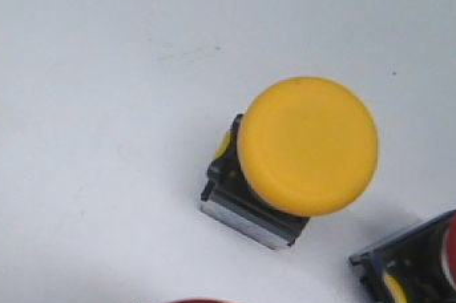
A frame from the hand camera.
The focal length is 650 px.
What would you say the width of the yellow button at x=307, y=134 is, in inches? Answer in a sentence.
The span of the yellow button at x=307, y=134 from edge to edge is 1.5 inches.

